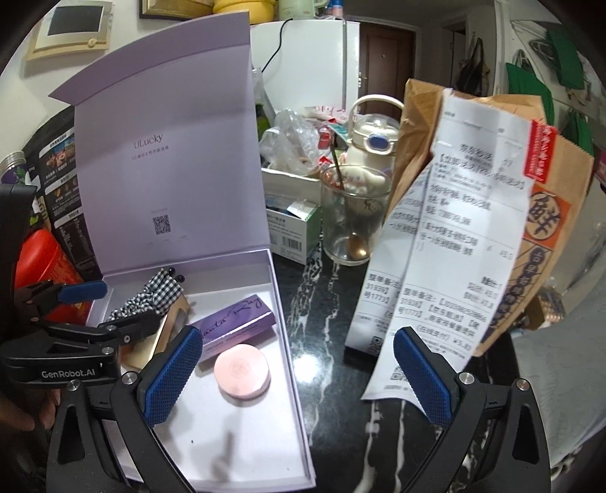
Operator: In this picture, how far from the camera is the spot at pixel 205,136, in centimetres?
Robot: 18.6 centimetres
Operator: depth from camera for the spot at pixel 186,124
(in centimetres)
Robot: 17.7 centimetres
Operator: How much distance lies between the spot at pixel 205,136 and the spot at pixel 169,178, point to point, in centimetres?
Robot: 5.4 centimetres
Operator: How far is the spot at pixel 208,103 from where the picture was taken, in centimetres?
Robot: 17.3 centimetres
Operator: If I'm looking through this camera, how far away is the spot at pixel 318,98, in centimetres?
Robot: 67.3 centimetres
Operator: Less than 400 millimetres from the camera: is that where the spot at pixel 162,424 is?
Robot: Yes
